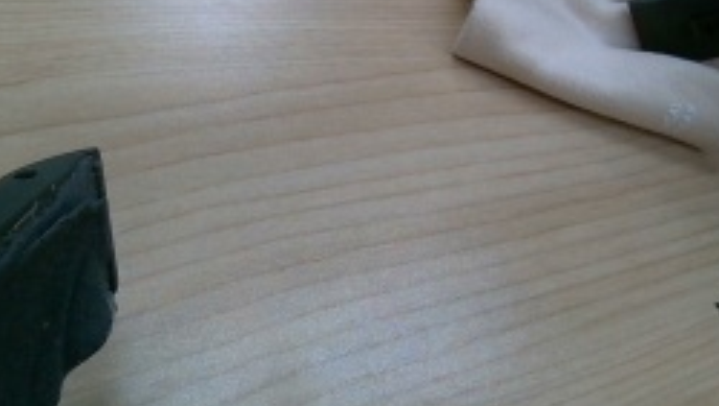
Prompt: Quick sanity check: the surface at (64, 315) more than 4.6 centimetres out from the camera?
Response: yep

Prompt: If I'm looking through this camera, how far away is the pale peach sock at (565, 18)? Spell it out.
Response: eighteen centimetres

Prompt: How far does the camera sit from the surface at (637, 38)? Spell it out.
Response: nineteen centimetres

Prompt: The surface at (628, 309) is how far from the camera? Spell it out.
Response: fifteen centimetres

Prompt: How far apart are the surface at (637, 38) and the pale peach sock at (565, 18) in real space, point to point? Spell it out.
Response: three centimetres

